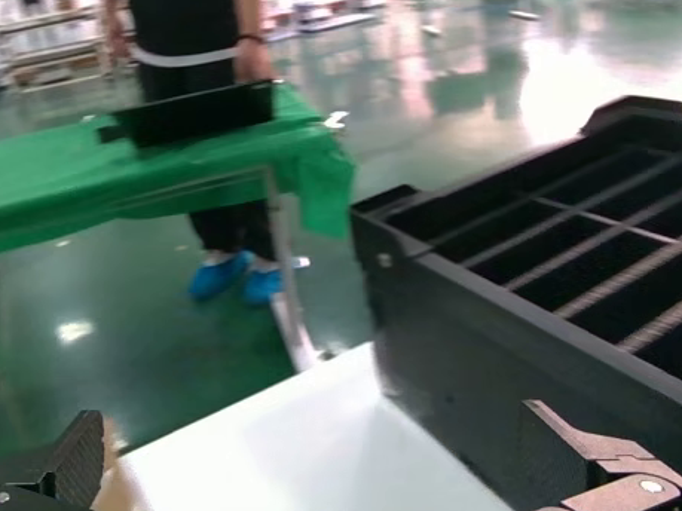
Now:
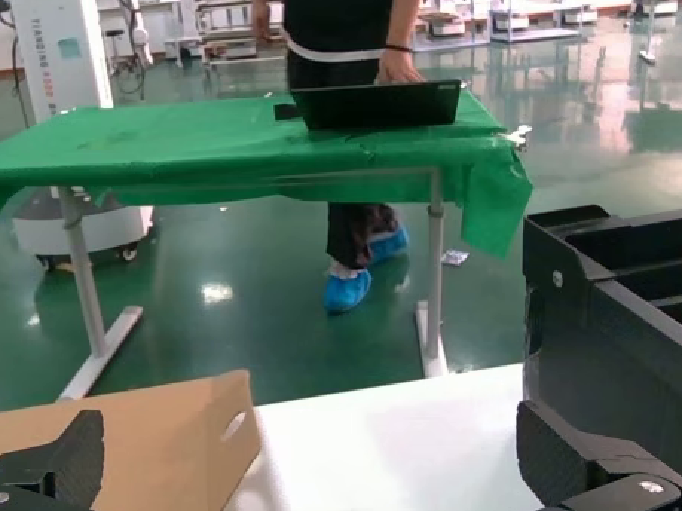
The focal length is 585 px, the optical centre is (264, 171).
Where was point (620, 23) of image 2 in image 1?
[405, 3]
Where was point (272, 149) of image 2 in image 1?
[101, 174]
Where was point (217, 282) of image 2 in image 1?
[73, 321]
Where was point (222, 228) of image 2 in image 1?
[66, 263]
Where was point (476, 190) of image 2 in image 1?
[307, 179]
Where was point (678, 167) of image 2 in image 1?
[472, 124]
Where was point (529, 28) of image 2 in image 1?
[331, 17]
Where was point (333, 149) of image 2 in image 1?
[163, 164]
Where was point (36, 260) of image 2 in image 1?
out of view
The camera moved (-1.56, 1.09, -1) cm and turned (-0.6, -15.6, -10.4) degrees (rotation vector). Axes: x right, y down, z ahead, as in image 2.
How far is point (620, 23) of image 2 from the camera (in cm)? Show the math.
Same point in image 1: (405, 3)
Lens distortion: small
Without the rotation = (405, 3) rotated by (0.6, 15.6, 10.4) degrees = (624, 23)
Disparity in x = 624 - 620 = 4 px, too small to triangulate
Depth by eye ≈ 672.8 cm
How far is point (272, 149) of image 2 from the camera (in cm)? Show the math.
Same point in image 1: (101, 174)
Lens distortion: small
Without the rotation = (101, 174) rotated by (0.6, 15.6, 10.4) degrees = (266, 154)
Disparity in x = 266 - 272 = -6 px, too small to triangulate
Depth by eye ≈ 120.9 cm
